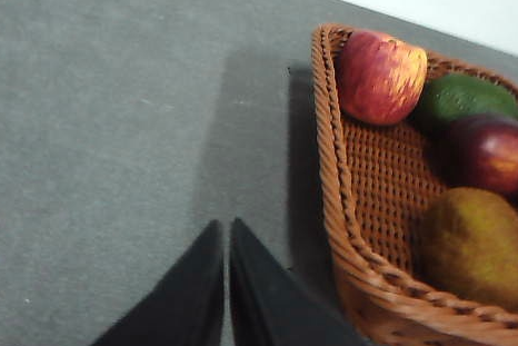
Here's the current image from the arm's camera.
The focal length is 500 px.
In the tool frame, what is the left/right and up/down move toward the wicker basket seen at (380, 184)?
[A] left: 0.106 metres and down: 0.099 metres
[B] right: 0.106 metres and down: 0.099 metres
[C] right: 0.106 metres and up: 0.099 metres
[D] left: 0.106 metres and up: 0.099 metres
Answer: [B] right: 0.106 metres and down: 0.099 metres
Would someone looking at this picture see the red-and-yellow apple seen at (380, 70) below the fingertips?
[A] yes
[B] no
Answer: [B] no
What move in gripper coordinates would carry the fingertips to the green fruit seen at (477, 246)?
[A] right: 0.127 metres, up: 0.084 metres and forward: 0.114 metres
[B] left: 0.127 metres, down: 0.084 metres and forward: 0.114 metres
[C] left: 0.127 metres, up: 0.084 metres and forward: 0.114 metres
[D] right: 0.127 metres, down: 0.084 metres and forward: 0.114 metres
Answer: [D] right: 0.127 metres, down: 0.084 metres and forward: 0.114 metres
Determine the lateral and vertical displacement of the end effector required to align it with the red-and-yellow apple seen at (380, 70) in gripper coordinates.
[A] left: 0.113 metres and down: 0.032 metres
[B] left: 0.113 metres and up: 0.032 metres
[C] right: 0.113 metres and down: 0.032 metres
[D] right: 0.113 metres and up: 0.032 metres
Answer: [C] right: 0.113 metres and down: 0.032 metres
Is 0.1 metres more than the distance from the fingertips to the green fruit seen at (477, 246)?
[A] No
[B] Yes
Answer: [A] No
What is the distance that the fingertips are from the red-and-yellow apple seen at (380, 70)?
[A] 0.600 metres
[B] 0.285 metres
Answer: [B] 0.285 metres
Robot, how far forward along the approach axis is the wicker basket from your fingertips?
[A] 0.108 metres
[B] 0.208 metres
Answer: [B] 0.208 metres
